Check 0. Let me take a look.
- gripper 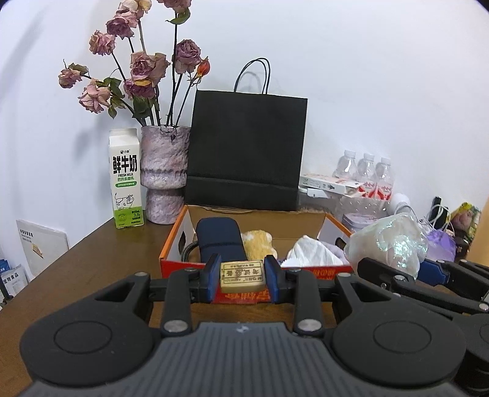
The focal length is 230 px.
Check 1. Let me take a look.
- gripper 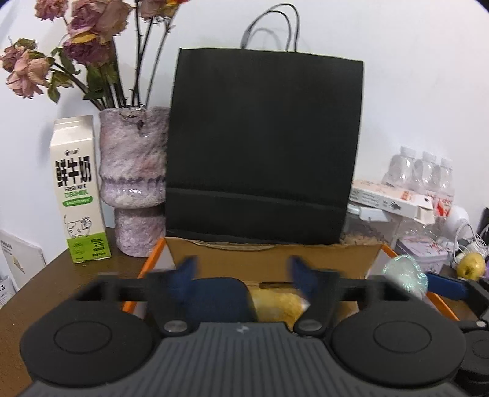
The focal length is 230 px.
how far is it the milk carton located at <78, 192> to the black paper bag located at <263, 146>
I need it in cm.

27.9 centimetres

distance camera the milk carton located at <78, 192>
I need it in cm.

27.8 centimetres

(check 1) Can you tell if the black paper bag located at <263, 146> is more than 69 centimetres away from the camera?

Nope

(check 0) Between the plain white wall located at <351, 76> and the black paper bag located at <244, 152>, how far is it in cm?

39.2 centimetres

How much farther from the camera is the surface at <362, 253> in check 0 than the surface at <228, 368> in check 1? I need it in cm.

11.1 centimetres

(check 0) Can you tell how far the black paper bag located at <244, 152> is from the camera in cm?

49.5 centimetres

